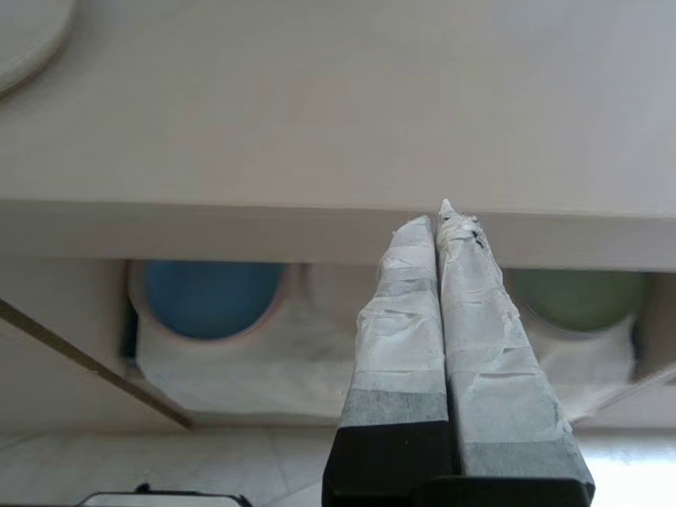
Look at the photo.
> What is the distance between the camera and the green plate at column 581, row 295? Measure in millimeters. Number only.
721
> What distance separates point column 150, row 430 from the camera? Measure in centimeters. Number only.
107.5
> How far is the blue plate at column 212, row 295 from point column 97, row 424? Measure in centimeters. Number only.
47.8
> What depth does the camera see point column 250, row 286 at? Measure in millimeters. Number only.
761
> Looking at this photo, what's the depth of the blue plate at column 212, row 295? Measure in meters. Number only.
0.755
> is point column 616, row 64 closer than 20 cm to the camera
no
